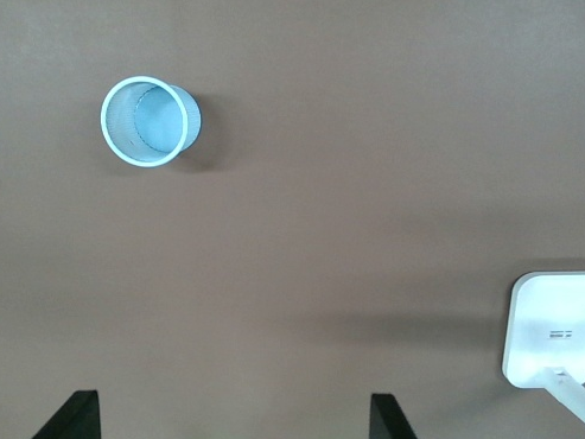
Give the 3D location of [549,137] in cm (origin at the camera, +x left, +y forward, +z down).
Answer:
(-31.6, 58.0, -10.1)

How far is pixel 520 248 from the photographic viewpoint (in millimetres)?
615

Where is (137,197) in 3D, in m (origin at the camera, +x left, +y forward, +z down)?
(0.201, 0.584, -0.028)

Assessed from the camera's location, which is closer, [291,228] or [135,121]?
[135,121]

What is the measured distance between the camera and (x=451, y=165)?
586 mm

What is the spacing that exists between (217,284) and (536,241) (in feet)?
1.396

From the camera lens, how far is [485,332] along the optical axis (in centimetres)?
64.4

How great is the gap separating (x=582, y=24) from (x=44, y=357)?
2.679 ft

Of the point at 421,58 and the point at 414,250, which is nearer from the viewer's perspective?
the point at 421,58

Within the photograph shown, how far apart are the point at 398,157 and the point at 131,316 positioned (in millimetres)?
416

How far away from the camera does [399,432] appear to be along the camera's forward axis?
121 millimetres

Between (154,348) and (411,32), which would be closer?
(411,32)

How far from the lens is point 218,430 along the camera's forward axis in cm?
67.3

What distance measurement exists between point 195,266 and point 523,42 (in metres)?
0.486

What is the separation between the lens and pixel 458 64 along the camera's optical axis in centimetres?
55.7

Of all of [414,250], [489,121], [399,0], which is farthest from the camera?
[414,250]

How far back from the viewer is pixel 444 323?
0.639 m

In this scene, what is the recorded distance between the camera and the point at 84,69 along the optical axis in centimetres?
54.4

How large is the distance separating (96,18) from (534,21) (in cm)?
50.8

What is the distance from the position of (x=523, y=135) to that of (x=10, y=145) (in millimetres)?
641

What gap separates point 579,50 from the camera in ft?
1.827

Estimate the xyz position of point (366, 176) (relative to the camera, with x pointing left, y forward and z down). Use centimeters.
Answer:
(-9.2, 58.6, -5.4)

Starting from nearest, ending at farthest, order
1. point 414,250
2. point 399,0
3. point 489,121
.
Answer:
point 399,0 < point 489,121 < point 414,250
